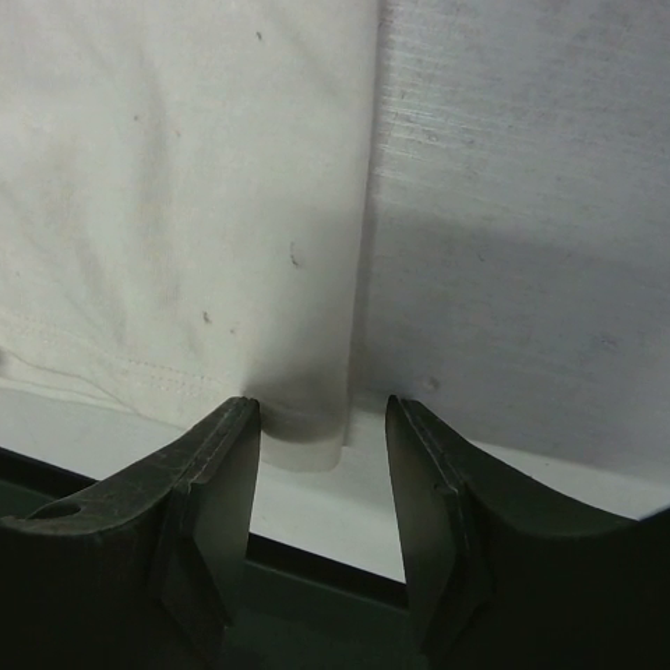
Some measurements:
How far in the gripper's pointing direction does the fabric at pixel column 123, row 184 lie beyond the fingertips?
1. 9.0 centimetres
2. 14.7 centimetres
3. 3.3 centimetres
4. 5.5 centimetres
3
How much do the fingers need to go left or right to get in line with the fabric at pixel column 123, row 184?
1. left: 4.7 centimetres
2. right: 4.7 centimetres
1
